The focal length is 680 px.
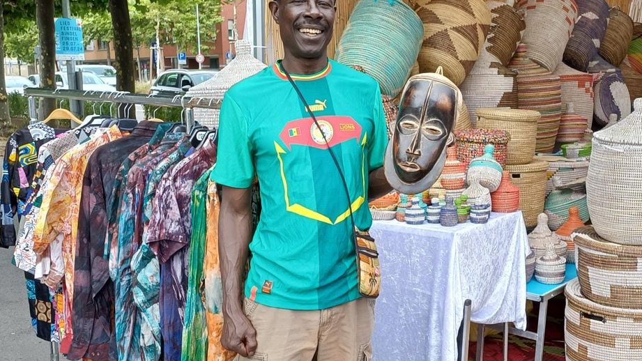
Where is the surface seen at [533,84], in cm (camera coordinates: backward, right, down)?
(-449, 142, -64)

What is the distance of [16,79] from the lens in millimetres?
22742

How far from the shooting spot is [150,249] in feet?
6.95

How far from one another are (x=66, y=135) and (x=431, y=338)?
5.39ft

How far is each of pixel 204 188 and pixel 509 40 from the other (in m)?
3.21

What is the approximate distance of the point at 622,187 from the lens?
9.48ft

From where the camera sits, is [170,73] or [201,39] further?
[201,39]

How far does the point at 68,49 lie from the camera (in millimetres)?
5447

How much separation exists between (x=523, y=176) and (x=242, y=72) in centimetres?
157

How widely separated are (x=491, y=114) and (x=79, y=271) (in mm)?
2324

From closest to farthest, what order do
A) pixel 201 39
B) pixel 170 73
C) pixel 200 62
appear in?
pixel 170 73 → pixel 200 62 → pixel 201 39

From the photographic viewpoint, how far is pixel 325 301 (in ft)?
5.73

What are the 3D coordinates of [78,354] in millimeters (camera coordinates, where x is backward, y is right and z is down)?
(-2393, -836, 601)

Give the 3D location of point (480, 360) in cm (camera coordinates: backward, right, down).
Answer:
(-338, 80, 91)

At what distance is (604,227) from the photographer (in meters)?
3.01

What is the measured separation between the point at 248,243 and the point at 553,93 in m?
3.25

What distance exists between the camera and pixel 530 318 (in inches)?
160

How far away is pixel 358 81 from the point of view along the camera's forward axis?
1.78 m

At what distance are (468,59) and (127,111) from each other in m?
2.14

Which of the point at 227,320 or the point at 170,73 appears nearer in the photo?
the point at 227,320

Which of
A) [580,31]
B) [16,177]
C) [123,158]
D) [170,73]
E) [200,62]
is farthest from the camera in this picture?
[200,62]

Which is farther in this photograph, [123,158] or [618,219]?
[618,219]

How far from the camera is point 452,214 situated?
2855 millimetres
